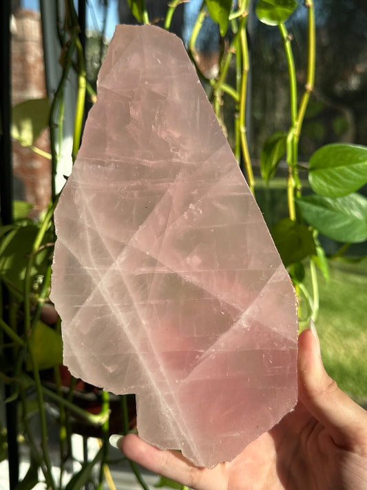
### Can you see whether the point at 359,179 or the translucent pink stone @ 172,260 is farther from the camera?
the point at 359,179

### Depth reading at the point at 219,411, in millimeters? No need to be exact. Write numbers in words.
three hundred fifty-six millimetres

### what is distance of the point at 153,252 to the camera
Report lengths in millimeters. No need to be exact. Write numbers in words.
three hundred forty-nine millimetres

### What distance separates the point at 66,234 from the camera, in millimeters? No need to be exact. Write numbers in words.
three hundred forty-nine millimetres

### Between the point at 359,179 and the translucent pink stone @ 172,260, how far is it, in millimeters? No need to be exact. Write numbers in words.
one hundred thirty millimetres

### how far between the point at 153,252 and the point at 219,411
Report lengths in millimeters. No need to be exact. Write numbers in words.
eighty-eight millimetres

